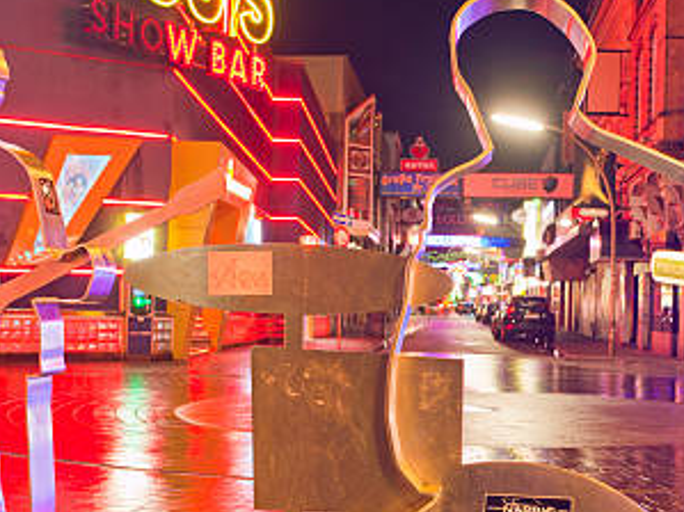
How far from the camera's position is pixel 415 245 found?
8.41 ft

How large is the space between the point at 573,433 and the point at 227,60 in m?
20.2

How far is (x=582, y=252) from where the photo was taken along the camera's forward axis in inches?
1560

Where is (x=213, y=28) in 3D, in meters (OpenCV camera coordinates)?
(-3.69, -6.69, 28.19)

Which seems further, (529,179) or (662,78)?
(529,179)

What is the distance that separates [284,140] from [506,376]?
25442 millimetres

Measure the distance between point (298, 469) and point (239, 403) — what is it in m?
11.2

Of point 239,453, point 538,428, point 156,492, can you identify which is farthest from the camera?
point 538,428

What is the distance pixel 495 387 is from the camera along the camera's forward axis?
53.0 feet

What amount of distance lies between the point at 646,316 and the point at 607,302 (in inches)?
312

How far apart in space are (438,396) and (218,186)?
4.41 ft

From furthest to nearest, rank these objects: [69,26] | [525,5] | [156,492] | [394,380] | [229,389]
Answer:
[69,26] → [229,389] → [156,492] → [525,5] → [394,380]

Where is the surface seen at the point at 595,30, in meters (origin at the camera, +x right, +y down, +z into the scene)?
(12.24, -10.84, 43.41)

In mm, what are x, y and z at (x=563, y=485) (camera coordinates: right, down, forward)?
(588, 611, 2327)

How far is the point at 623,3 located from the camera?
35.6 meters

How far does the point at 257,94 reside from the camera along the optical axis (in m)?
38.1

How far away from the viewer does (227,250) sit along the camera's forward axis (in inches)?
109

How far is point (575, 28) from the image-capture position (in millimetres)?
2749

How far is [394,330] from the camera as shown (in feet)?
8.08

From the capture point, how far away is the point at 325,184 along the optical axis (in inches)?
2323

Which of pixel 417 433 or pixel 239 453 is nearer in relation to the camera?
pixel 417 433

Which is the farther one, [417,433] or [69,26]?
[69,26]

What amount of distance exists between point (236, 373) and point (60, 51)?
993 centimetres
